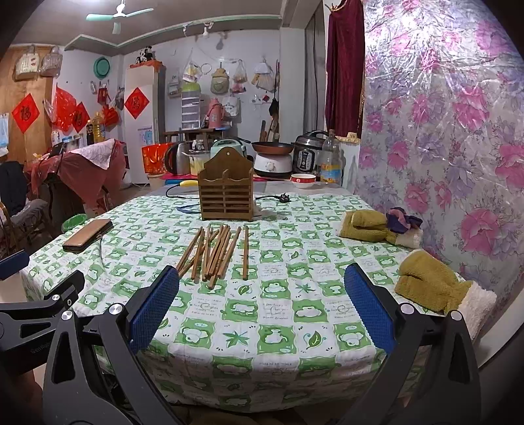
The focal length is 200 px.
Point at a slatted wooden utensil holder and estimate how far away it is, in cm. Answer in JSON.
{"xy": [226, 176], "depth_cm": 53.0}
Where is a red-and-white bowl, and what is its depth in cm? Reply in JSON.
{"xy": [301, 180], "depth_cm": 91.3}
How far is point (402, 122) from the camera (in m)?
0.509
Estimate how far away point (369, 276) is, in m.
0.299
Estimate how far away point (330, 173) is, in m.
0.936
